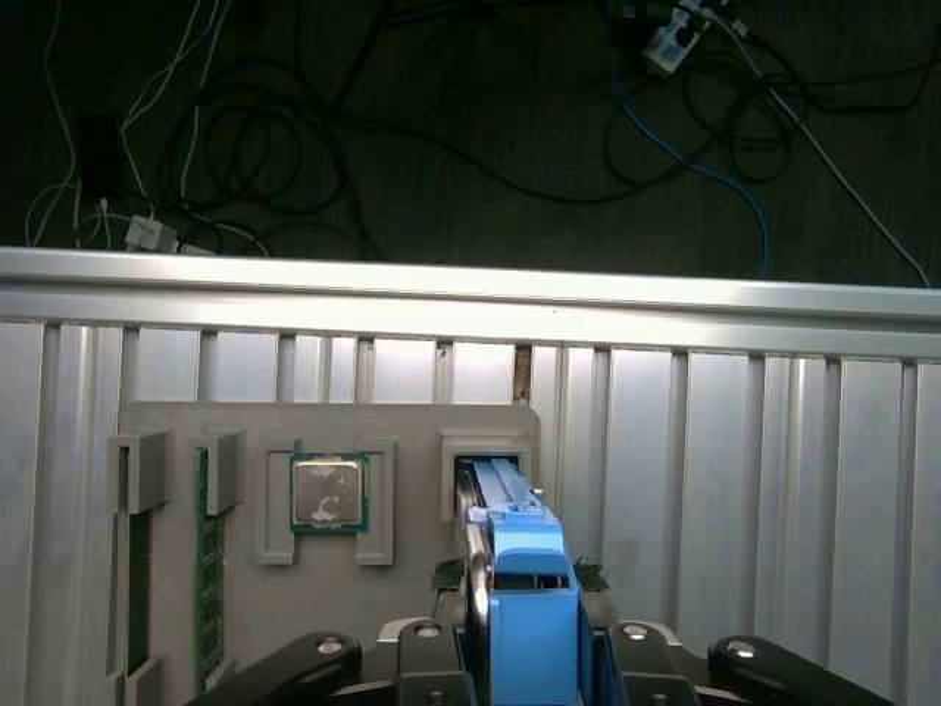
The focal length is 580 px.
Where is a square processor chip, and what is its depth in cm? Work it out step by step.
Position in the image: (327, 493)
Edges: (329, 455), (329, 531)
Span in pixels = 531 - 455 = 76 px
True span ≈ 3.6 cm
Depth = focal length · true span / span in pixels = 580 · 3.6 / 76 = 27.5 cm
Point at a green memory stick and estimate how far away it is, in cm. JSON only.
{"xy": [210, 565], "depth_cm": 26.7}
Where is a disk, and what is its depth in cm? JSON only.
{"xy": [500, 483], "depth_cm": 20.3}
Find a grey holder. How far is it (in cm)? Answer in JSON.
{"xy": [399, 427], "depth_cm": 28.2}
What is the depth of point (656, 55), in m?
1.09
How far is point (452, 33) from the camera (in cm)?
111.0
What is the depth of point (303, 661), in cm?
10.0
